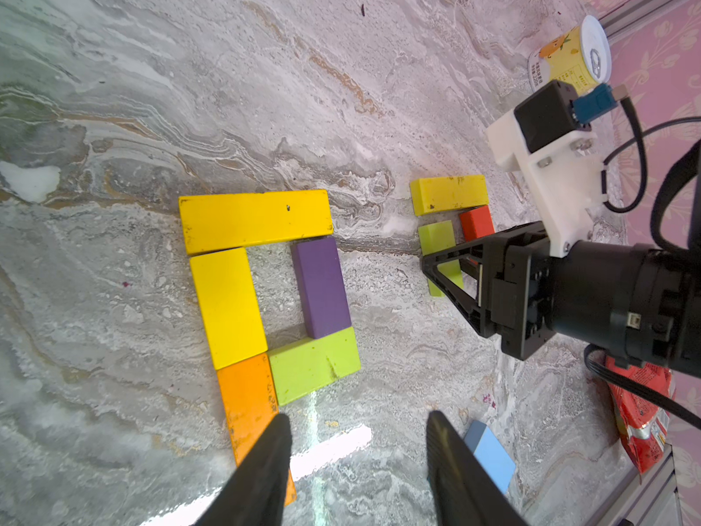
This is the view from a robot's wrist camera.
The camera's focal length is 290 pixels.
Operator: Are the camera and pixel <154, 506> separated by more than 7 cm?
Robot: yes
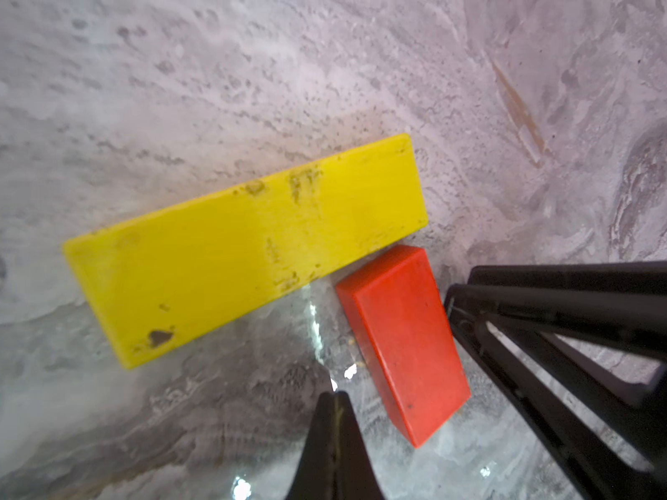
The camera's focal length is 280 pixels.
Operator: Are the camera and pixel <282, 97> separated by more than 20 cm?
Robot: no
